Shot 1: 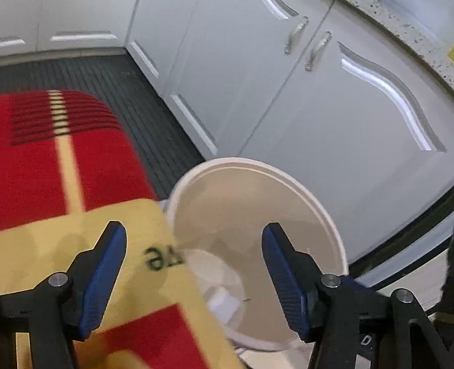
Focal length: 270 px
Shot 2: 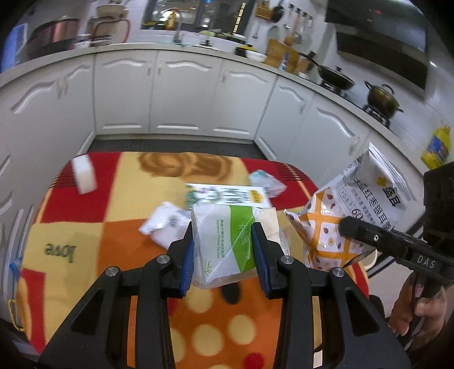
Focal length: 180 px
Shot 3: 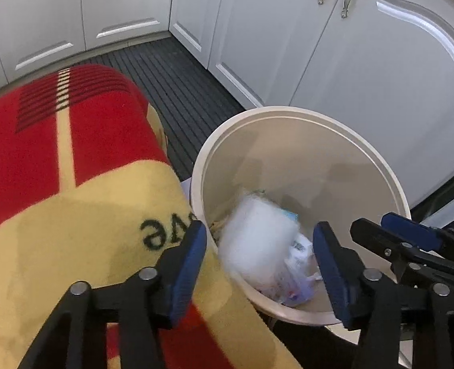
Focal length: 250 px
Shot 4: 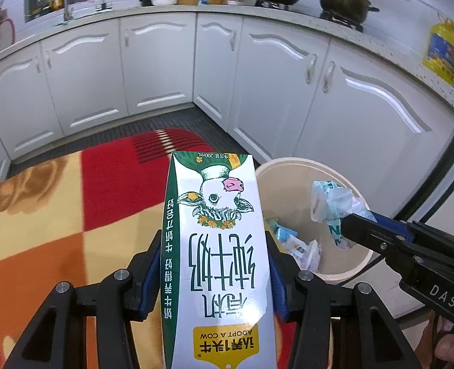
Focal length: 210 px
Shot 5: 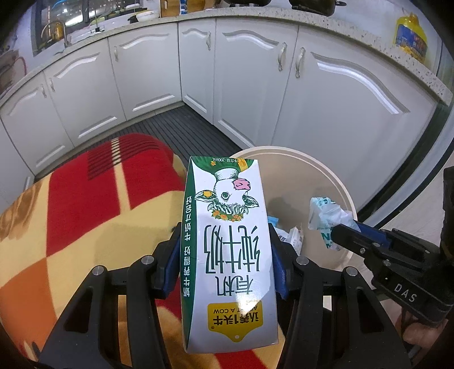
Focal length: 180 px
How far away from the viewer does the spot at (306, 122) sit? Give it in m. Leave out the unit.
0.51
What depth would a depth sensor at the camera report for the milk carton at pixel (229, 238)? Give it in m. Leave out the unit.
0.09
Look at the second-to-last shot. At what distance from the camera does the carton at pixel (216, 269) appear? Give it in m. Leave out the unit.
0.08
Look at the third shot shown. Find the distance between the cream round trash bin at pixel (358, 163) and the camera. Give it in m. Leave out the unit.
0.31
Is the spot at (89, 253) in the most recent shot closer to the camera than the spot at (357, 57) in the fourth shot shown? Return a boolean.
True
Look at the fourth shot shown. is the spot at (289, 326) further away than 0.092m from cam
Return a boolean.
True
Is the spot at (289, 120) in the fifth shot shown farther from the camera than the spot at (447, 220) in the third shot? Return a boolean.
True
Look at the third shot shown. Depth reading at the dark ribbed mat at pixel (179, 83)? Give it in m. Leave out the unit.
0.96
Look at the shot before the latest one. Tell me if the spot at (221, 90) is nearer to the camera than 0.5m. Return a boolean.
False
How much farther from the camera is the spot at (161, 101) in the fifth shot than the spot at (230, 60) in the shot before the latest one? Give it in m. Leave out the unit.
0.24
